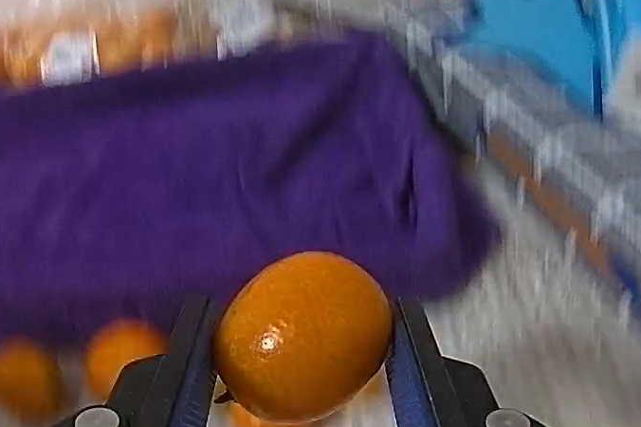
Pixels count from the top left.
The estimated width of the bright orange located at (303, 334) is 35 mm.
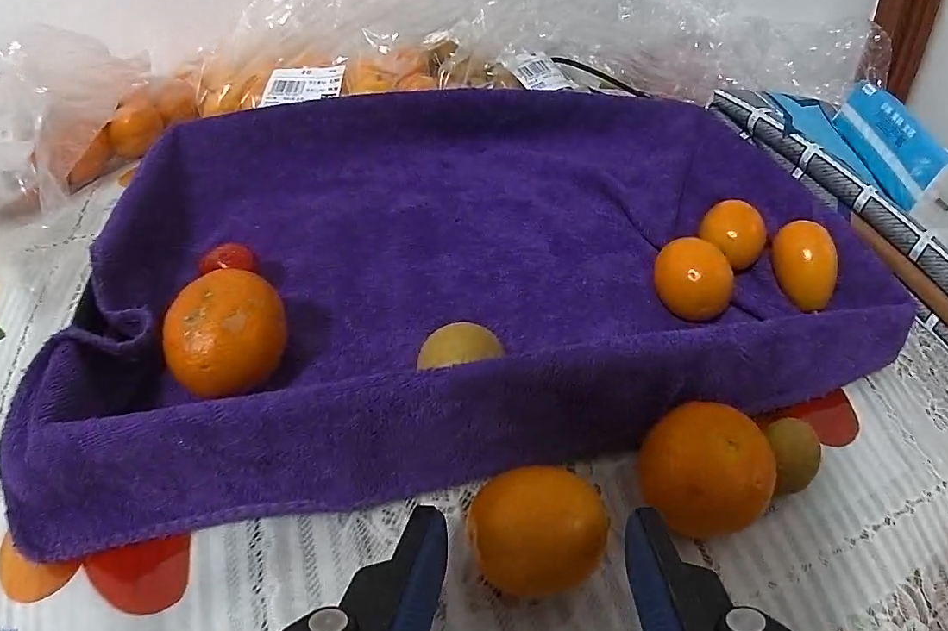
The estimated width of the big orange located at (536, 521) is 32 mm.
